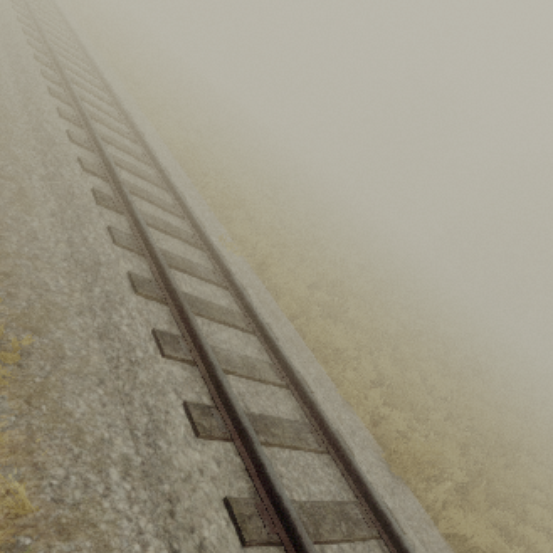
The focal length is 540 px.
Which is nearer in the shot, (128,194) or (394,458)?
(394,458)

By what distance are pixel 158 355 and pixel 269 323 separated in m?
3.12

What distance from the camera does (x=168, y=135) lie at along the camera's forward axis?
17.0m

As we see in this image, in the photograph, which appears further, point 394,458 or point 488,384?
point 488,384

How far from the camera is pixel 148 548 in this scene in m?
3.84

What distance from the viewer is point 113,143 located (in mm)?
10871

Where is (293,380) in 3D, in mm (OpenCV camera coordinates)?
(242, 1361, 7022)

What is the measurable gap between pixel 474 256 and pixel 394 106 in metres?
25.0

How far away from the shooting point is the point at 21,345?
4.75 metres

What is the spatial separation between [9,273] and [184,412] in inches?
87.7

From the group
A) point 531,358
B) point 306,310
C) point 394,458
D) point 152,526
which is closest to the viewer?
point 152,526

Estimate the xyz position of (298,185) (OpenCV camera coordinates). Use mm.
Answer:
(1274, -4912, 29099)

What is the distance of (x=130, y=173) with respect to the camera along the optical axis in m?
10.2

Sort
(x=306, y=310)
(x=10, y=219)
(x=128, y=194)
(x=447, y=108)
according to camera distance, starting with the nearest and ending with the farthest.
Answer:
1. (x=10, y=219)
2. (x=128, y=194)
3. (x=306, y=310)
4. (x=447, y=108)

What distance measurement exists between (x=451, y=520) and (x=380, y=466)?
1.34m

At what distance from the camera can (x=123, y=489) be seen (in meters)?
4.13

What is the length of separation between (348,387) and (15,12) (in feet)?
45.8

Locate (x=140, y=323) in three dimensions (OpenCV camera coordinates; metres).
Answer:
(-1.46, 0.51, 5.97)

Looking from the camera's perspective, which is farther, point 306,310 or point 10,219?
point 306,310
